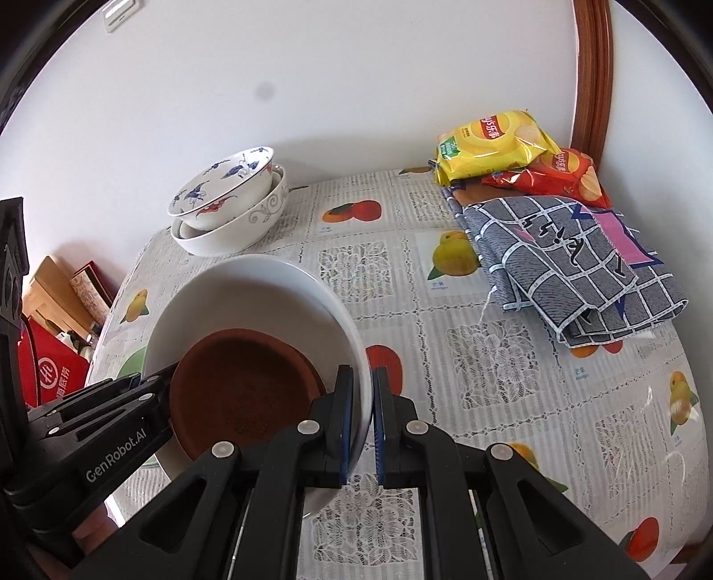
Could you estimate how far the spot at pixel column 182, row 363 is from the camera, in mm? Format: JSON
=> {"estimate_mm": 106}
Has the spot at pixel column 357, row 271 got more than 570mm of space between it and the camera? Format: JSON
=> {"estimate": false}
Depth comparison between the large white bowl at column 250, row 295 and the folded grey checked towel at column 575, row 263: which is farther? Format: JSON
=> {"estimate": "folded grey checked towel"}
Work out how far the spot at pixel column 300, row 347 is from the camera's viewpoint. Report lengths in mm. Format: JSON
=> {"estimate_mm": 137}
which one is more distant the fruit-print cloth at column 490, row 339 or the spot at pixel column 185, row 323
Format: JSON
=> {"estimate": "fruit-print cloth at column 490, row 339"}
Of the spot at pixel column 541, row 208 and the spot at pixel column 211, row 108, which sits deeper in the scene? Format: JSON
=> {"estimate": "spot at pixel column 211, row 108"}
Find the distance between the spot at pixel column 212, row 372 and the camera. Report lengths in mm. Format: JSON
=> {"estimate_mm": 114}
